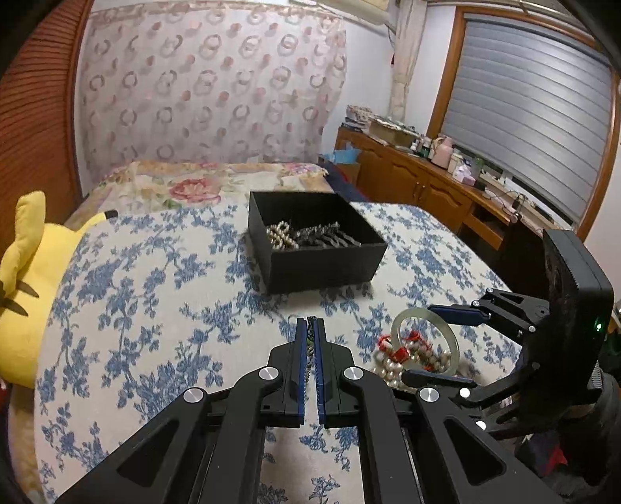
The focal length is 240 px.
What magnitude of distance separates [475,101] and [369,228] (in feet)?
6.59

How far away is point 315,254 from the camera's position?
0.22 m

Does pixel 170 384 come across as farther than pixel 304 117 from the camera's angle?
No

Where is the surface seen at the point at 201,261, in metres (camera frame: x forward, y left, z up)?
(0.259, 0.125, -0.010)

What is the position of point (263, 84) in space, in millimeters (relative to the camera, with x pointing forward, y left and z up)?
(1659, 386, 1409)

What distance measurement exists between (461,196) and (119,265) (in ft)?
5.07

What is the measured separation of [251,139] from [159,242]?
1.96m

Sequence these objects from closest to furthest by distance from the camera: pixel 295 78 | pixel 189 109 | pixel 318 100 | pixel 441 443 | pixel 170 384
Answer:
pixel 441 443
pixel 170 384
pixel 189 109
pixel 295 78
pixel 318 100

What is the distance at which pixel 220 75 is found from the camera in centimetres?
146.1

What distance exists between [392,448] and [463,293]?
33.8cm

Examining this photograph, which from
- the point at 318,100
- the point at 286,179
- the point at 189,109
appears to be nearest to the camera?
the point at 286,179

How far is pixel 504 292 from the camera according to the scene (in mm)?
179

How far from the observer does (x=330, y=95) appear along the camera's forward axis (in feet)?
6.23

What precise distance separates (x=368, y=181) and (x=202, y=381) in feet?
6.52

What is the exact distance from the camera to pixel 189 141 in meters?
1.69

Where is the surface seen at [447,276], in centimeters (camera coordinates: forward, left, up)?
(33.4, -21.3, -3.6)

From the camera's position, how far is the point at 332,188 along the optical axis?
1302mm

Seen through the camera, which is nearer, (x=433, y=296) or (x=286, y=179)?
(x=433, y=296)

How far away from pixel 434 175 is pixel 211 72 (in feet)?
6.02

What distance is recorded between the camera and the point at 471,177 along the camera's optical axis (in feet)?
4.34

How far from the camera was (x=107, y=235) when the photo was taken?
0.837ft

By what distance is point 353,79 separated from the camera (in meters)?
1.90

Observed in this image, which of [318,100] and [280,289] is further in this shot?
[318,100]
